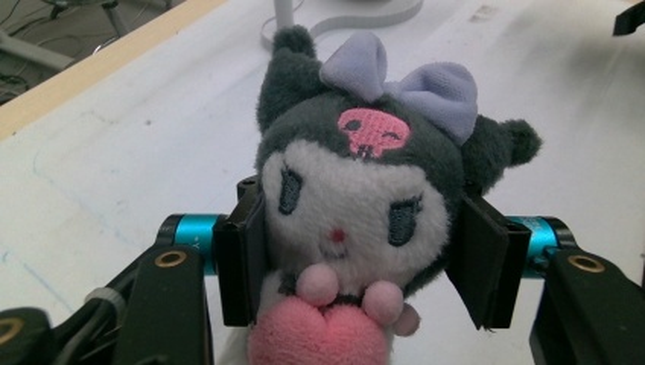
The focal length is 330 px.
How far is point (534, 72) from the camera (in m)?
0.361
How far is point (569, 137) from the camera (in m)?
0.309
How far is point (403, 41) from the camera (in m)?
0.390
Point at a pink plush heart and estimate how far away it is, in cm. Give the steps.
Position in the image: (298, 336)
Edge pixels: (251, 330), (382, 330)
Span in pixels = 382 - 251 = 131 px
Physical span ≈ 2.9 cm
Depth = focal length * physical span / span in pixels = 330 * 2.9 / 131 = 7.3 cm
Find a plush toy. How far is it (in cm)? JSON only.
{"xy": [378, 146], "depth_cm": 7.8}
